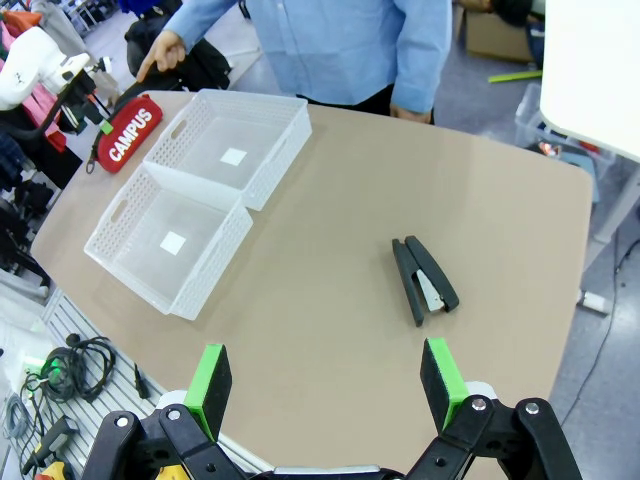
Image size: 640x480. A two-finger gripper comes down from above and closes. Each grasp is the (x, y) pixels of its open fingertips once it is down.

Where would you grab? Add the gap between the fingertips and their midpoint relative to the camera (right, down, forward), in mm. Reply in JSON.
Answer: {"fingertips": [[396, 288], [449, 272]], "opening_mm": 75, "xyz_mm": [138, 46, 474]}

